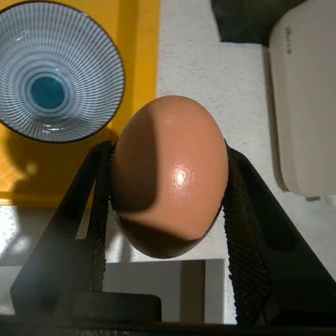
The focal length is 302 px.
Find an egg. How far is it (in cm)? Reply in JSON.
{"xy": [169, 175], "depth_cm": 9.9}
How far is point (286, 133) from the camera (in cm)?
36.3
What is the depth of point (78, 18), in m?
0.23
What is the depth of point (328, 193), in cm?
34.2
